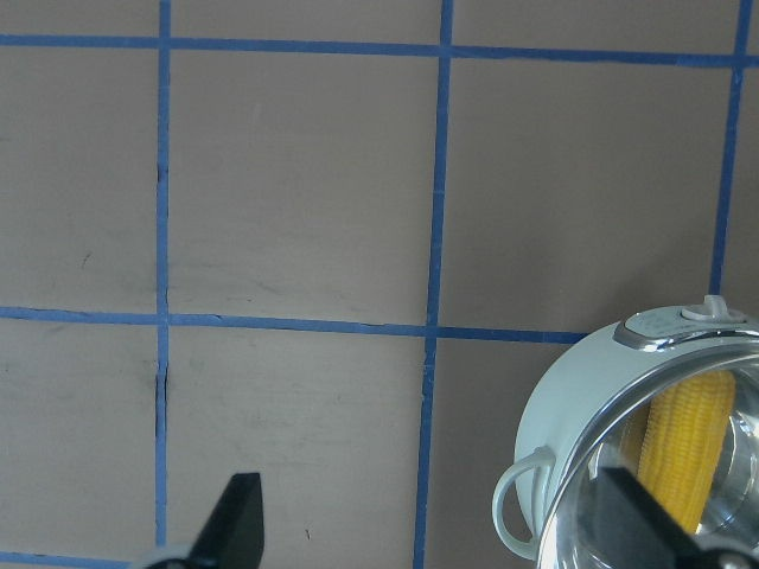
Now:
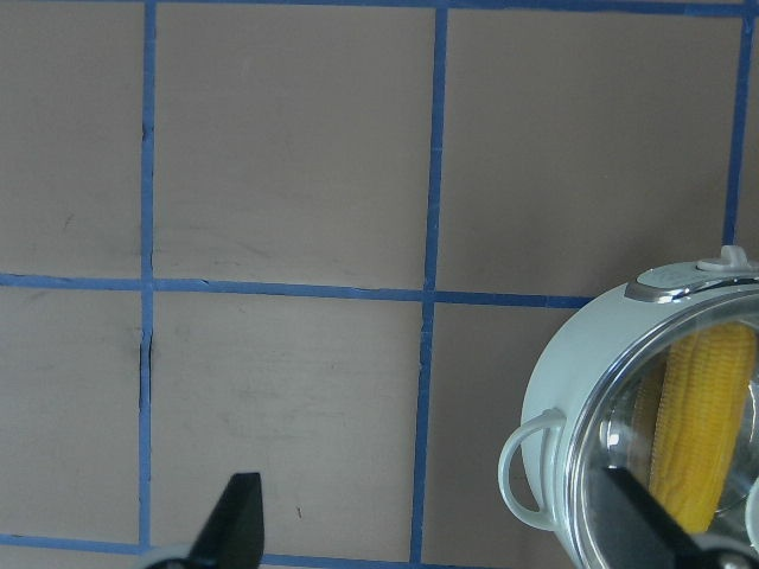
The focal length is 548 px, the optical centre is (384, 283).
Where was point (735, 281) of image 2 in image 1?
[718, 333]
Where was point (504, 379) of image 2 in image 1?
[502, 410]
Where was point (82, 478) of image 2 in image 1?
[101, 501]
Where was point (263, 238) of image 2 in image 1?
[274, 276]
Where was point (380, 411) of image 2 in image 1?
[384, 440]
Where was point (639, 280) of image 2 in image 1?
[627, 325]
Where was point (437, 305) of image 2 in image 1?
[438, 340]
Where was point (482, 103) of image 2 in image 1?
[482, 149]
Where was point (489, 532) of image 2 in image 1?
[487, 553]
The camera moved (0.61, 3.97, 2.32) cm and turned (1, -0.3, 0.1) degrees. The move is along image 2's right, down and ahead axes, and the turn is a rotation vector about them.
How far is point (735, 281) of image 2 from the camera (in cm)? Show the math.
In image 1: (718, 333)
Lens distortion: small
With the camera's turn undone = (718, 333) rotated by (-1, 0.3, -0.1) degrees = (723, 342)
Parallax in y = 342 − 281 = 61 px
Pixels from centre = 342 − 283 = 59 px
Depth = (focal length × move down − pixels from centre × move ahead) / parallax = (548 × 3.97 − 59 × 2.32) / 61 = (2175.56 − 136.88) / 61 = 2038.68 / 61 = 33.4 cm
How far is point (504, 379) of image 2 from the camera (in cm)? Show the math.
In image 1: (502, 410)
Lens distortion: small
With the camera's turn undone = (502, 410) rotated by (-1, 0.3, -0.1) degrees = (506, 420)
Parallax in y = 420 − 379 = 41 px
Pixels from centre = 420 − 283 = 137 px
Depth = (focal length × move down − pixels from centre × move ahead) / parallax = (548 × 3.97 − 137 × 2.32) / 41 = (2175.56 − 317.84) / 41 = 1857.72 / 41 = 45.3 cm
